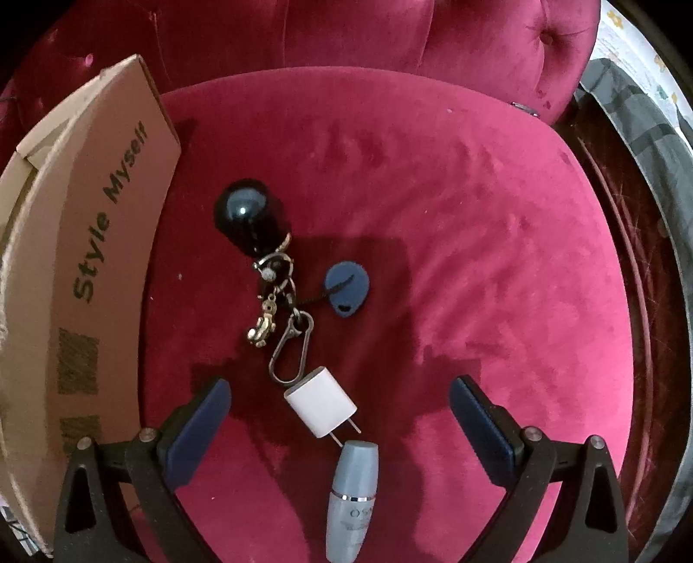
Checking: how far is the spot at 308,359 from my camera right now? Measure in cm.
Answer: About 15.3 centimeters from the camera.
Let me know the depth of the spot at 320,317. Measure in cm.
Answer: Looks like 15.8 centimeters.
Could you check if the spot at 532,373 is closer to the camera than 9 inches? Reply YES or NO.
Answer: YES
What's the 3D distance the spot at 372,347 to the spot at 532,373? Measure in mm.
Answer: approx 127 millimeters
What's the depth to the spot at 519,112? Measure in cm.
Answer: It's 24.4 centimeters away.
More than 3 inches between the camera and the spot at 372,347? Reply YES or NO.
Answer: YES
